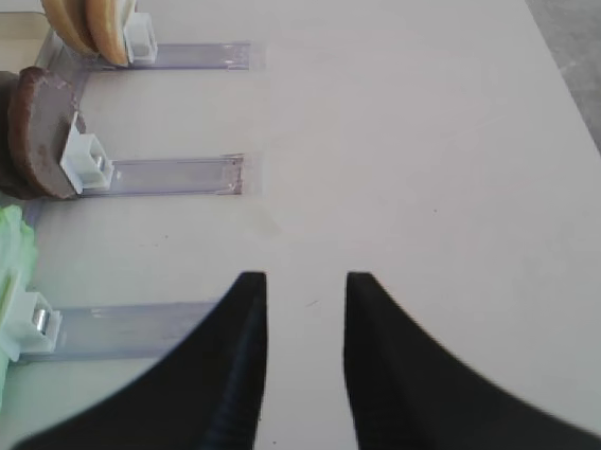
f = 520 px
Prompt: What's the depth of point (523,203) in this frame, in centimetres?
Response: Around 36.8 cm.

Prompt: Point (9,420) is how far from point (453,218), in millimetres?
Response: Just about 287 mm.

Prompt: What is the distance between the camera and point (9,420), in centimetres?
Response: Estimated at 27.1 cm.

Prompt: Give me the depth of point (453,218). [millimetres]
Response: 357 mm, roughly.

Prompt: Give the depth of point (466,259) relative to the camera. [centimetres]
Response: 33.9 cm, roughly.

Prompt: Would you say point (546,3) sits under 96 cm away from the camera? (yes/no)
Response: No.

